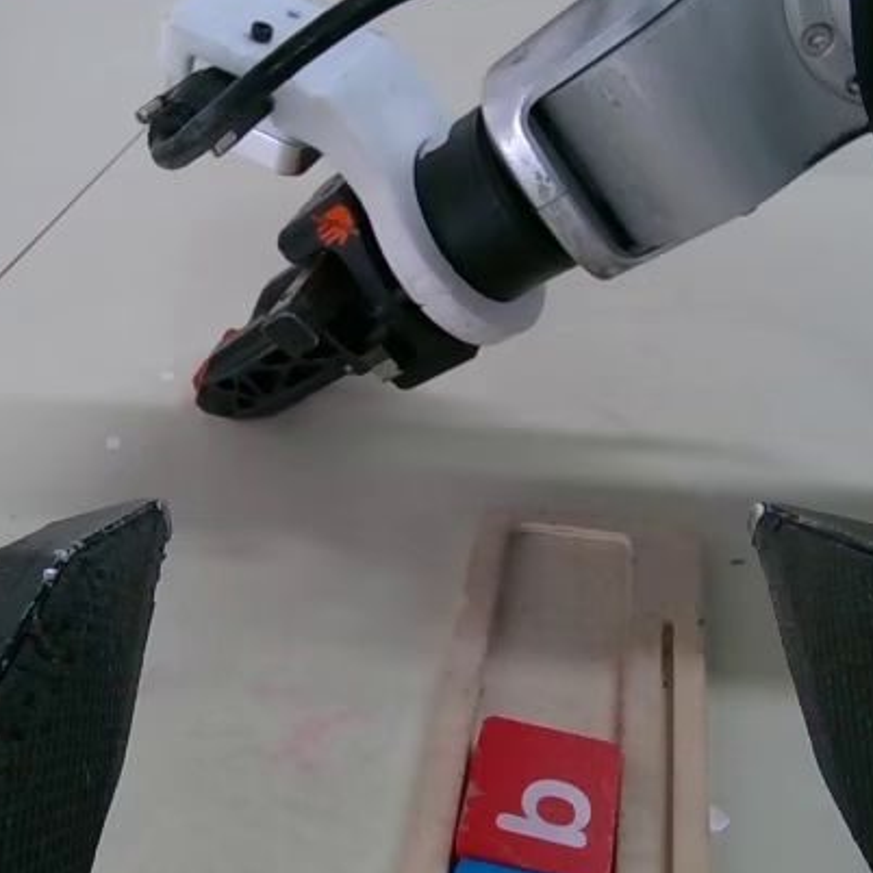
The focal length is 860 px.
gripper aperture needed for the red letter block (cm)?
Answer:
3 centimetres.
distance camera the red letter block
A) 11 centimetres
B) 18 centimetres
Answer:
B
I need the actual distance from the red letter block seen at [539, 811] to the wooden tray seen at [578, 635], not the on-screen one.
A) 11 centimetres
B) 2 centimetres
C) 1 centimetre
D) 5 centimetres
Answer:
D
